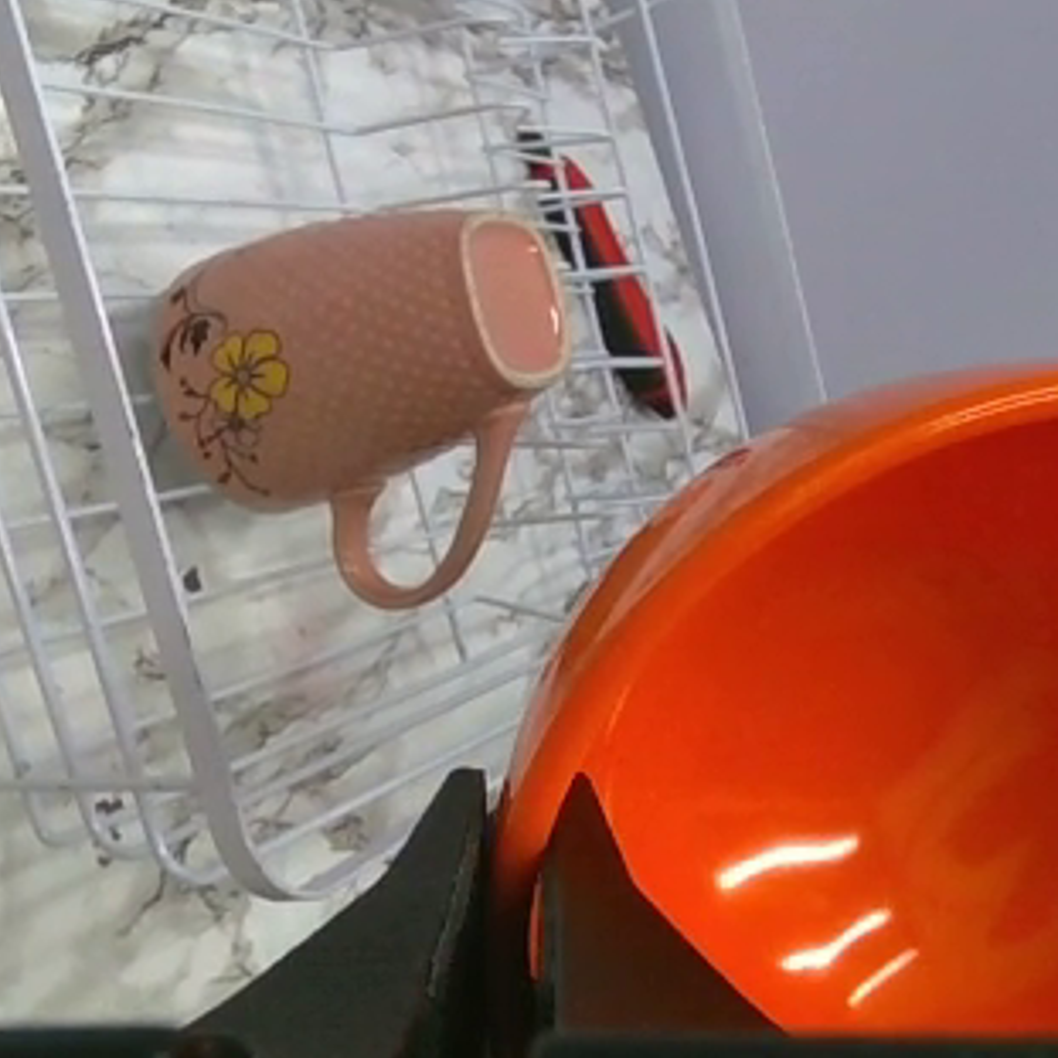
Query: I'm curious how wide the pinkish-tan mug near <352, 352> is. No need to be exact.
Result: 11 cm.
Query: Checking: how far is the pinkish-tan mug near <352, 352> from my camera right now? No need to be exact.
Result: 36 cm.
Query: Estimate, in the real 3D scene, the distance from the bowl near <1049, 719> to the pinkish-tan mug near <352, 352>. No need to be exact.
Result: 24 cm.
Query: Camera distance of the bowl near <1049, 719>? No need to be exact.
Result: 18 cm.
